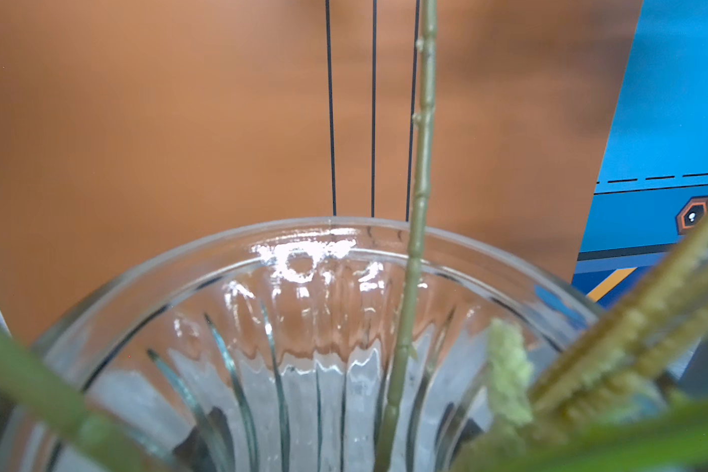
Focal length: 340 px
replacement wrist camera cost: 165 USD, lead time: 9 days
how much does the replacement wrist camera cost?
The replacement wrist camera costs 165 USD.
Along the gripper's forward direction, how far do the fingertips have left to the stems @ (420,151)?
254 mm.
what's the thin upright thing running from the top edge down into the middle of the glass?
a green plant stem
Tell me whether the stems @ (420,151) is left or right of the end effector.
Right.
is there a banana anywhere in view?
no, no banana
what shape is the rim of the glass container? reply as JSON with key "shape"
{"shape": "round"}
